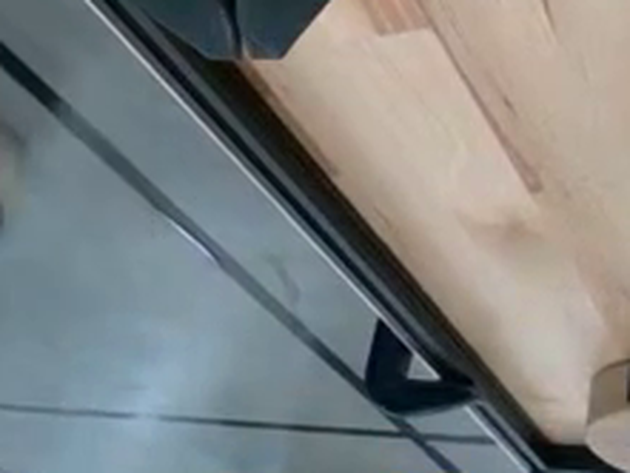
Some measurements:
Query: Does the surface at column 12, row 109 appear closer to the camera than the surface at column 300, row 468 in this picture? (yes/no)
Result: Yes
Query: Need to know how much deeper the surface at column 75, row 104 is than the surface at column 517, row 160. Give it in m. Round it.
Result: 1.7 m
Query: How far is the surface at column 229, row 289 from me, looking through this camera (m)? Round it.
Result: 2.8 m
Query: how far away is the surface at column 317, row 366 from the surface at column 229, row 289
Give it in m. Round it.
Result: 0.5 m
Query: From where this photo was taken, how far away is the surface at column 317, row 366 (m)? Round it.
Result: 3.1 m
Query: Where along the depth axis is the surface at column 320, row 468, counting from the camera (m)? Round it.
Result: 4.2 m
